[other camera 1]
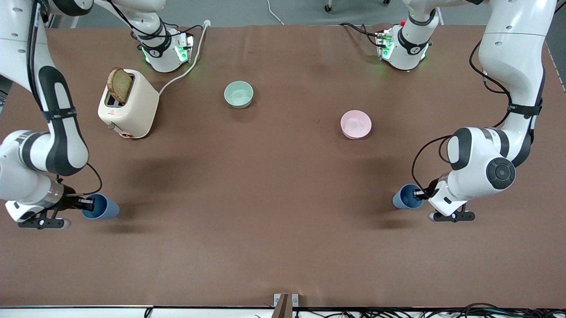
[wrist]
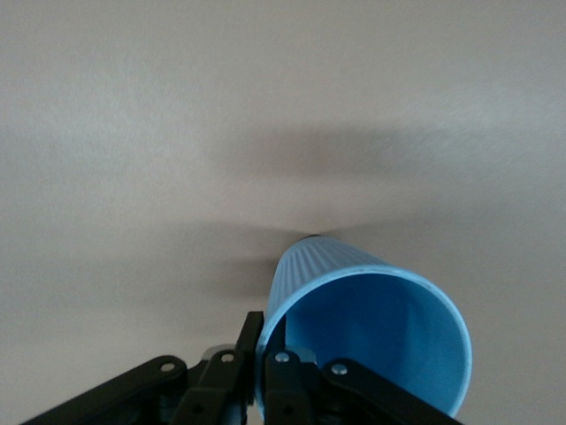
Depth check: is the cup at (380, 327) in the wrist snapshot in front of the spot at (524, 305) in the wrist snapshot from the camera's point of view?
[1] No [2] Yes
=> [2] Yes
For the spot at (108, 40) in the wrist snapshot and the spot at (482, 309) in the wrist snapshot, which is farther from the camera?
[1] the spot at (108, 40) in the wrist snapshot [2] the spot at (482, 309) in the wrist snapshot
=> [2] the spot at (482, 309) in the wrist snapshot
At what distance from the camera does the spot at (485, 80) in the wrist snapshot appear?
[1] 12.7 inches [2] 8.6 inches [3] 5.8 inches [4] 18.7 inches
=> [2] 8.6 inches
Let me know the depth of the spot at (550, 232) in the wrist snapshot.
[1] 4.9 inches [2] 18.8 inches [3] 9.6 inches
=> [3] 9.6 inches
